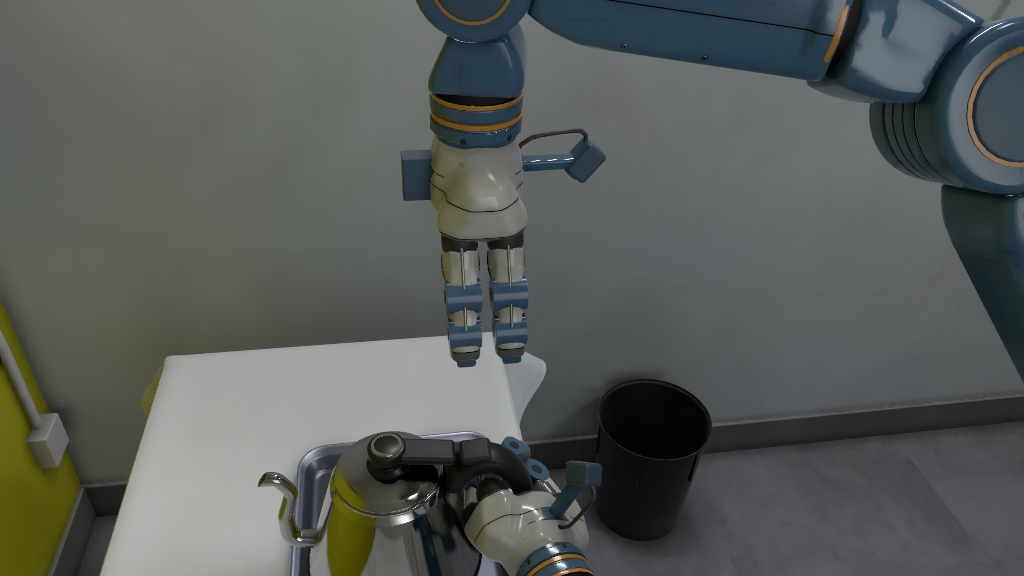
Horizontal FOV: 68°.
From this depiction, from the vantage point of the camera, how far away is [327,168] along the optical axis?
1.36 m

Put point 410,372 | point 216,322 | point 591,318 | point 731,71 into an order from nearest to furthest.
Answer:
point 410,372, point 731,71, point 216,322, point 591,318

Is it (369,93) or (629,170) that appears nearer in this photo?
(369,93)

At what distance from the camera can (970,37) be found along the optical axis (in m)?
0.41

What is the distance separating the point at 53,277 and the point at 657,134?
1.15 metres

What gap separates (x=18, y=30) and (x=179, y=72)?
0.746 feet

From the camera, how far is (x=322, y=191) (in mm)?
1387

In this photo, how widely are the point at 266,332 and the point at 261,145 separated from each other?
412mm

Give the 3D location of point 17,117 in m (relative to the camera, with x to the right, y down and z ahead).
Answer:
(-0.794, -0.274, 1.224)

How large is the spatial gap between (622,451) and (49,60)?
125.1 cm

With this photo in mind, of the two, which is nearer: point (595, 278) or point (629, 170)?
point (629, 170)

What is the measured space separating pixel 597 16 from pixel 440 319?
1214mm

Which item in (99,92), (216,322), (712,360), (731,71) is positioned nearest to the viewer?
(99,92)

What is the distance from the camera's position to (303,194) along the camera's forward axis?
1384mm

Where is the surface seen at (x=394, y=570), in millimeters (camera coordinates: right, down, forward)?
(-93, 225, 606)

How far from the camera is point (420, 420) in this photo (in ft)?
3.28

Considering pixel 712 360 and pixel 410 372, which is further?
pixel 712 360

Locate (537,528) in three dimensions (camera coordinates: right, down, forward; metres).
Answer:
(0.020, 0.189, 0.600)

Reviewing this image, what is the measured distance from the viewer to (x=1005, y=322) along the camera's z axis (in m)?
0.50

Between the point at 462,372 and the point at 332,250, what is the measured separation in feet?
1.67

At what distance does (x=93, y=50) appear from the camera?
1185mm

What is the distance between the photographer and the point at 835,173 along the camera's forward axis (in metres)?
1.55

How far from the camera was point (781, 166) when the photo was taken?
1.52m
